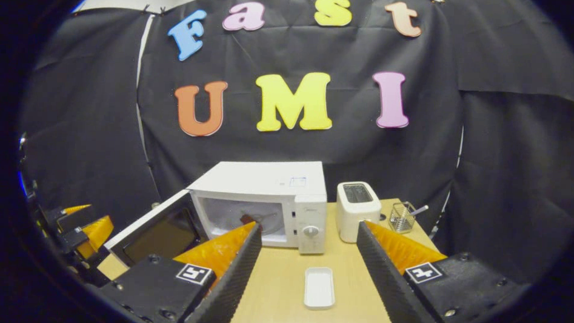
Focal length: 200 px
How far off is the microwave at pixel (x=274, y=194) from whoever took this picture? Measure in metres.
Its depth is about 0.499 m.
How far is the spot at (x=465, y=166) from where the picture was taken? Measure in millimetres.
I'd estimate 708 mm.
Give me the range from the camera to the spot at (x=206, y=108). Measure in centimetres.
Depth: 92.4 cm.
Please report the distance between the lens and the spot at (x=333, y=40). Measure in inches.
Maybe 30.3 in.
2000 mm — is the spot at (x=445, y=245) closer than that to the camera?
yes
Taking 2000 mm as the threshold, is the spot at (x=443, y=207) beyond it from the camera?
no
